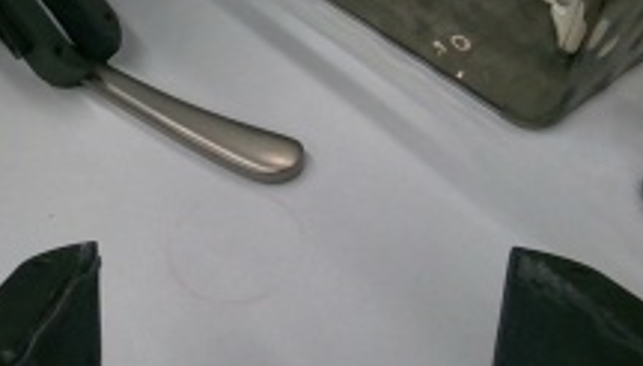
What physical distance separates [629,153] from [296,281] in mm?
106

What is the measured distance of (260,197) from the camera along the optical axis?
195 millimetres

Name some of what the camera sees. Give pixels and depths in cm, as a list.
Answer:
- handle [206, 138]: 20.8 cm

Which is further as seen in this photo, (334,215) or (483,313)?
(334,215)

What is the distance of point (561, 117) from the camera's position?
0.209 metres

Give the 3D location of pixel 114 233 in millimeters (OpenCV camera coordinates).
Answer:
(-62, 15, 187)

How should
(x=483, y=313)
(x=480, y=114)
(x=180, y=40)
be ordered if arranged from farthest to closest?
(x=180, y=40)
(x=480, y=114)
(x=483, y=313)

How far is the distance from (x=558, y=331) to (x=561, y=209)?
10.9 cm

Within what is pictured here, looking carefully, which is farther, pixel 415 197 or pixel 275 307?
pixel 415 197

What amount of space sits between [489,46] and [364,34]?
0.053 meters

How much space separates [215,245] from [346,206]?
0.040 metres

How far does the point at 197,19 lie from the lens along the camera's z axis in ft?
0.830

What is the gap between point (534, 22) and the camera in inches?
7.44

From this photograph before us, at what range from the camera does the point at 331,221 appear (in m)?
0.189

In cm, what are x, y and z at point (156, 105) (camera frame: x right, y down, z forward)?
(-5.6, -2.6, 21.7)

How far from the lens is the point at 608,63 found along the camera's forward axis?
0.208 metres

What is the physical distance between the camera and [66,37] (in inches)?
9.07

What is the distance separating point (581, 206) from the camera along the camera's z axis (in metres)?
0.191
